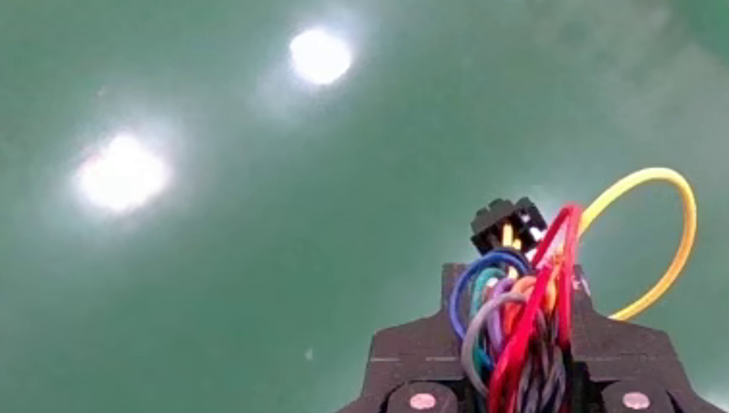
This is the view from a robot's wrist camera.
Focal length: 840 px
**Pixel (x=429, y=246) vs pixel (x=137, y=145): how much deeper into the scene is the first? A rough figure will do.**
35 centimetres

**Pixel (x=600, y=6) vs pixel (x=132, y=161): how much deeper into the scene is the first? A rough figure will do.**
220 centimetres

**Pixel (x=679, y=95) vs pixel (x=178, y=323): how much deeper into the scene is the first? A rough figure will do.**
235 centimetres

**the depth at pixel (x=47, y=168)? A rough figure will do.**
166 centimetres

